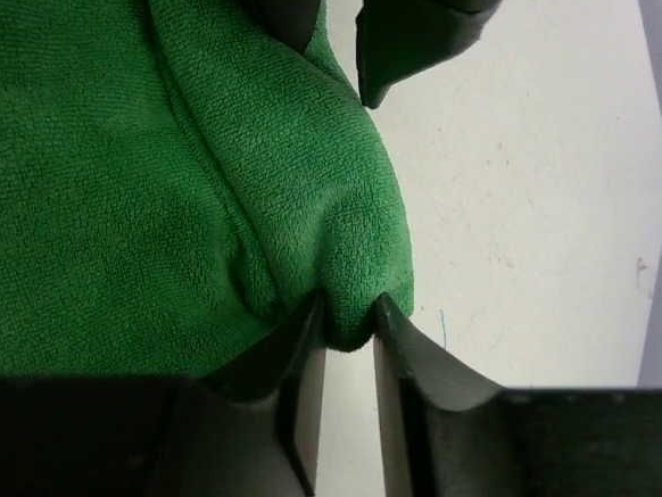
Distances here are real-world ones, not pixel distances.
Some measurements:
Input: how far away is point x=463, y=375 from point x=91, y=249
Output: It comes to 100 mm.
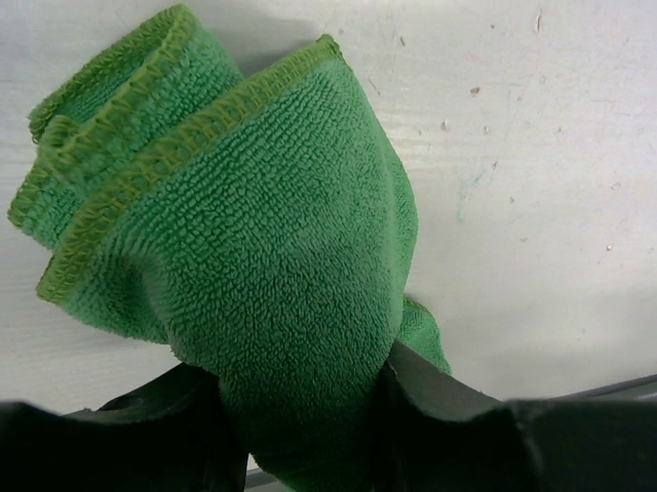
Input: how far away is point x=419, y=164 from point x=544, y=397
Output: It comes to 195 mm.
